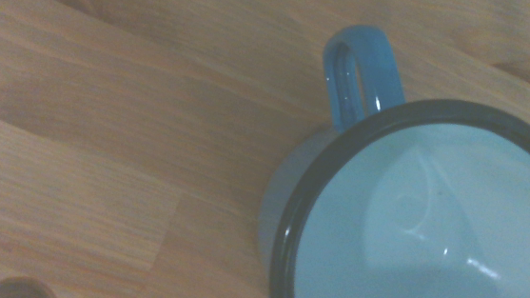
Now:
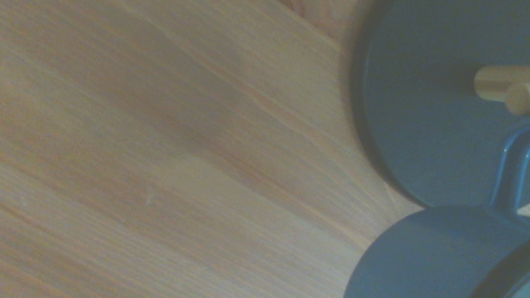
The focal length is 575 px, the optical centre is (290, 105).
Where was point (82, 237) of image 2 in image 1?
out of view
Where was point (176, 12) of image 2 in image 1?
hidden
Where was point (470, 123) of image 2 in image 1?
out of view
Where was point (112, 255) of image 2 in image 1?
out of view
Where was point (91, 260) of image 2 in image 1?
out of view
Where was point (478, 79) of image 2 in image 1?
out of view
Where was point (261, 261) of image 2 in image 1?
out of view
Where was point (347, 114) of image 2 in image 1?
out of view
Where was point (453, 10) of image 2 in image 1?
out of view
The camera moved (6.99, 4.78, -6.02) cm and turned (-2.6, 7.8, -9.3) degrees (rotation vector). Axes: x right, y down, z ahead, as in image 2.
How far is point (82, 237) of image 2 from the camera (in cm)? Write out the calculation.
Same point in image 1: out of view, so can't triangulate
Depth ≈ 28.7 cm
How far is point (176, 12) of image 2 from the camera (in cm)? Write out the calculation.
Same point in image 1: hidden, so can't triangulate
Depth ≈ 29.3 cm
